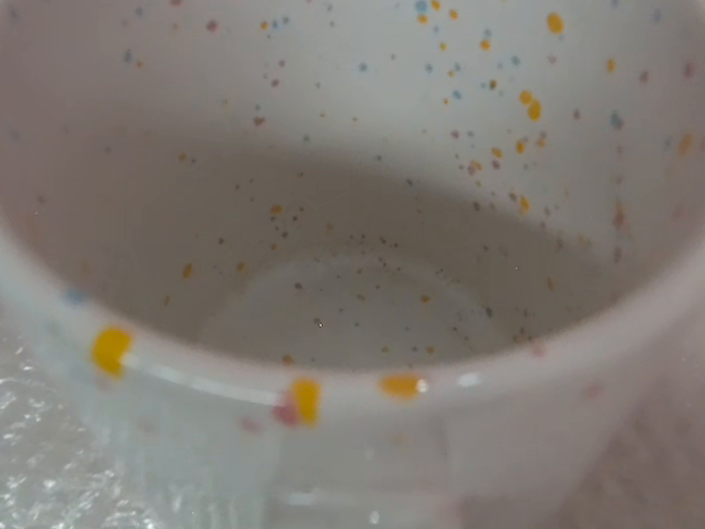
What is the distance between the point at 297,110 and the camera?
4.77 inches

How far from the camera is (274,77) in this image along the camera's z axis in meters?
0.116

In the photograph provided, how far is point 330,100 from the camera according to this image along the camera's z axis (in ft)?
0.396

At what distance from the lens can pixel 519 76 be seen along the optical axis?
0.106 metres

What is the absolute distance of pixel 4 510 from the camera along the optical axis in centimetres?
17.7

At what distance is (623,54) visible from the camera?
0.091m
